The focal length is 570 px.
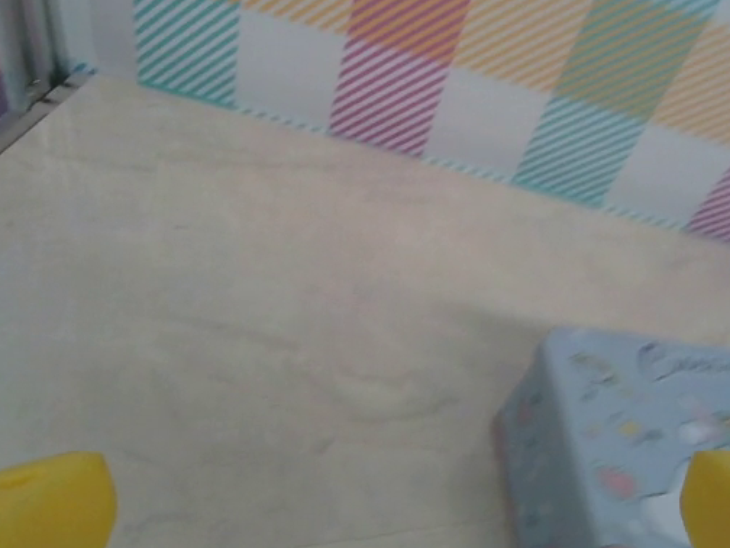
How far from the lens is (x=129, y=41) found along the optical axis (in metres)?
0.49

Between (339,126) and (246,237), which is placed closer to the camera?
(246,237)

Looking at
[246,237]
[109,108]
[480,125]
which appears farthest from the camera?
[480,125]

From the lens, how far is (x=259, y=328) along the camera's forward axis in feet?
1.09

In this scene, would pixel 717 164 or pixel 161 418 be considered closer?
pixel 161 418

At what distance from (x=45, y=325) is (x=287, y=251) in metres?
0.15

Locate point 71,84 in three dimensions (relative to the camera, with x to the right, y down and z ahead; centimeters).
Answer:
(-25.1, -16.2, 49.3)

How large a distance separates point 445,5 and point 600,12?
0.12m

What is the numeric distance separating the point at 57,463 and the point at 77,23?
1.661ft

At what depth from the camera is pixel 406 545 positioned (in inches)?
10.31

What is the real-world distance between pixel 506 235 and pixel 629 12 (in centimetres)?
19.0

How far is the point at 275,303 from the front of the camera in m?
0.35

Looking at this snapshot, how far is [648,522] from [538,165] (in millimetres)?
357

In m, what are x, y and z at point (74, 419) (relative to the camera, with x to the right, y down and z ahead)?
(-0.137, 0.069, 0.274)

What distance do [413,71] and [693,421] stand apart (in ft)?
1.11

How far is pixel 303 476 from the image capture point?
10.86 inches

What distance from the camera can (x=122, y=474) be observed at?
260mm

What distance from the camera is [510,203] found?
0.48 m

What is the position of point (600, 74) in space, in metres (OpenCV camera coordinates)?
(0.190, -0.161, 0.446)

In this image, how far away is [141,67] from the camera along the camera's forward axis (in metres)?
0.50

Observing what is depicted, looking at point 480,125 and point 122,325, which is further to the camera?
point 480,125

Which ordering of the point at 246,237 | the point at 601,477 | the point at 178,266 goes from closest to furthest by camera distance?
the point at 601,477, the point at 178,266, the point at 246,237

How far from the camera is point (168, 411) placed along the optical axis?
0.29 m
